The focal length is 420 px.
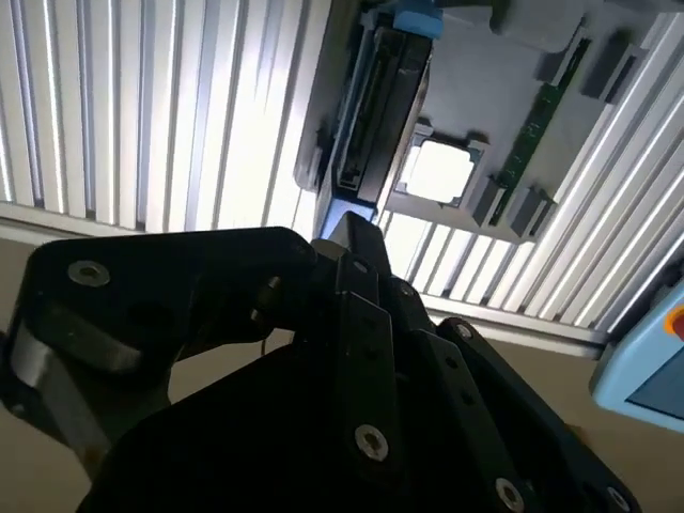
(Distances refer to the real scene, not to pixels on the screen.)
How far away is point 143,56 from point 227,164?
9.0 cm

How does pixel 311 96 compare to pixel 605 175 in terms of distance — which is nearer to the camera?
pixel 311 96

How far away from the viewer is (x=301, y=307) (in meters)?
0.108

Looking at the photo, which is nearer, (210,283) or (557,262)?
(210,283)

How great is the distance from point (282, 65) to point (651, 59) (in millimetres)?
259

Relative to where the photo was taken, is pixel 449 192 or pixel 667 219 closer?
pixel 449 192

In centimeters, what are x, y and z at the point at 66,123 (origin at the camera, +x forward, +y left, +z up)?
(30.8, 20.3, 9.8)

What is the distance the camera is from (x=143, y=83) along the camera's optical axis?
295 millimetres

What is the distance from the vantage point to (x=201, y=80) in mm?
295

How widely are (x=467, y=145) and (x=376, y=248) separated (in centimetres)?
20.1

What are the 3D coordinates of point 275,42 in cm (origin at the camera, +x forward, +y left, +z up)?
(28.3, 4.5, 14.4)

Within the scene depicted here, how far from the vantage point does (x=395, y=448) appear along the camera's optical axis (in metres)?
0.064

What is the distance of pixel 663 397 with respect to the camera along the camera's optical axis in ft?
1.397

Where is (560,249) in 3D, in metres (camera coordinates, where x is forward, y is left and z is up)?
(0.375, -0.195, 0.006)

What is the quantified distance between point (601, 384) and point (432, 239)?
0.796 feet

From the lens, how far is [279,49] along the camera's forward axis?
28.6cm

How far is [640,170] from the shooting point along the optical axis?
0.339 metres

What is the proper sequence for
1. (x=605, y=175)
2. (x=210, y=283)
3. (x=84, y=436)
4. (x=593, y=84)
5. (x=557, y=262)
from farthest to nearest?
(x=557, y=262) > (x=605, y=175) > (x=593, y=84) > (x=210, y=283) > (x=84, y=436)

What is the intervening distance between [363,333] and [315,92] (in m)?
0.245

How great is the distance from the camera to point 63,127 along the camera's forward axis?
31.1cm

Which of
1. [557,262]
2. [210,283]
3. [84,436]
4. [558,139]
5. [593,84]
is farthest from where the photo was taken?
[557,262]

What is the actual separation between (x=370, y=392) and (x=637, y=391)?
470 millimetres

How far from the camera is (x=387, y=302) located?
117 millimetres
